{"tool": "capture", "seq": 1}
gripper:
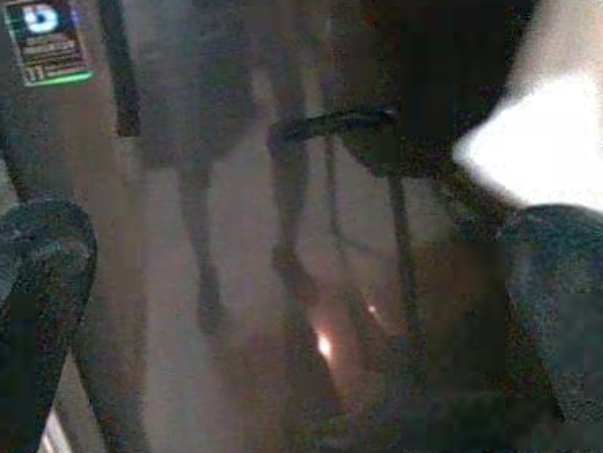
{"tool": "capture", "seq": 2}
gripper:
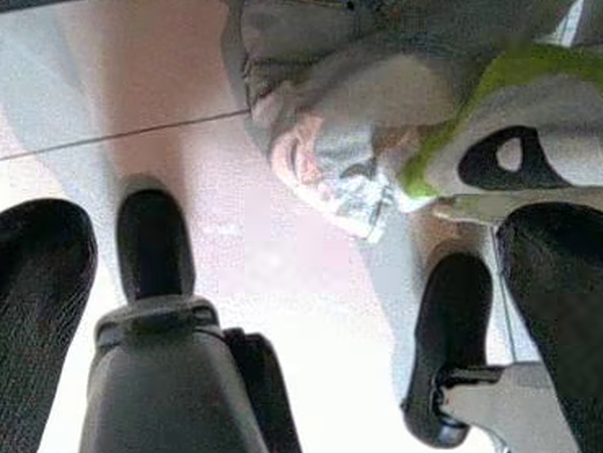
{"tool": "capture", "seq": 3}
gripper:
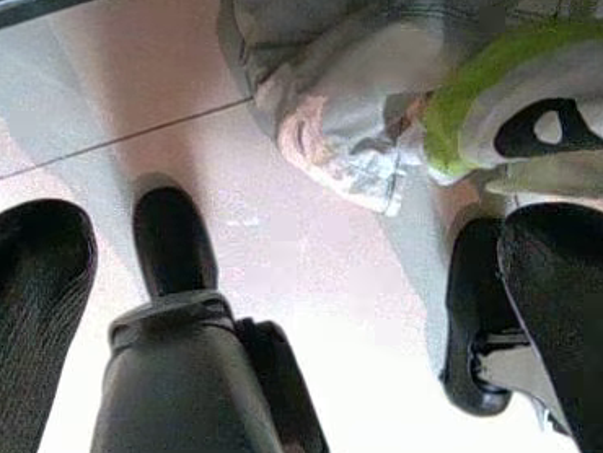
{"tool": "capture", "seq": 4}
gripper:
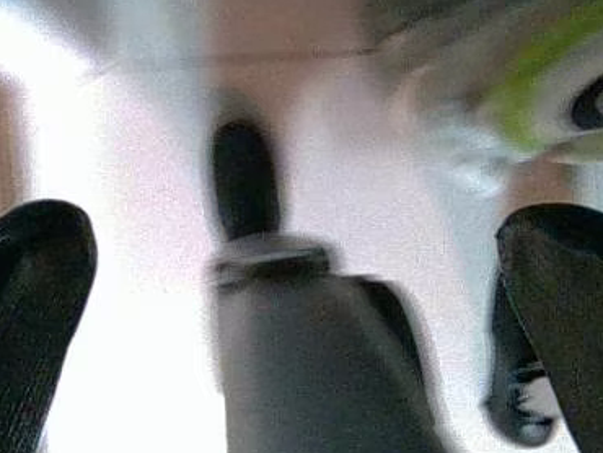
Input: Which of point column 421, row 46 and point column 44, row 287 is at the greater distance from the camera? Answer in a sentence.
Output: Out of point column 421, row 46 and point column 44, row 287, the one further from the camera is point column 421, row 46.
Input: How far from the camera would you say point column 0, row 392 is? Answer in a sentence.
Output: Point column 0, row 392 appears at a camera distance of 70 mm.
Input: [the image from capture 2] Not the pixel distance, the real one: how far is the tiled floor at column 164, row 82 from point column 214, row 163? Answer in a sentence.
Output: From the tiled floor at column 164, row 82 to point column 214, row 163 it is 90 mm.
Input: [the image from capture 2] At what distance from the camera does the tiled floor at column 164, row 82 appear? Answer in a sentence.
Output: Measured from the camera, the tiled floor at column 164, row 82 is 601 mm away.
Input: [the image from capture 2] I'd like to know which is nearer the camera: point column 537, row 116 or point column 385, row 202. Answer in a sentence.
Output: Of the two, point column 537, row 116 and point column 385, row 202, the one nearest the camera is point column 537, row 116.
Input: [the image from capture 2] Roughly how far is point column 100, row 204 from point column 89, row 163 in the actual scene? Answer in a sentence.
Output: Point column 100, row 204 and point column 89, row 163 sit about 39 mm from each other.
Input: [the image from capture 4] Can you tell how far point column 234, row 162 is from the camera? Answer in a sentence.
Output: Relative to the camera, point column 234, row 162 sits at a depth of 601 mm.
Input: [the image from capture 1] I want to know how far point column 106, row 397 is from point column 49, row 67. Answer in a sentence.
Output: The distance from point column 106, row 397 to point column 49, row 67 is 339 mm.
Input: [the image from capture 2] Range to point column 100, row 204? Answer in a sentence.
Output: The distance from the camera to point column 100, row 204 comes out to 609 mm.
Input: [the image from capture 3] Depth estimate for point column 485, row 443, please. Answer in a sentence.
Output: Measured from the camera, point column 485, row 443 is 713 mm away.
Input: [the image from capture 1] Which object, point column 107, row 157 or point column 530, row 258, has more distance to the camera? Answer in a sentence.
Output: Between point column 107, row 157 and point column 530, row 258, the one lying at greater depth is point column 107, row 157.
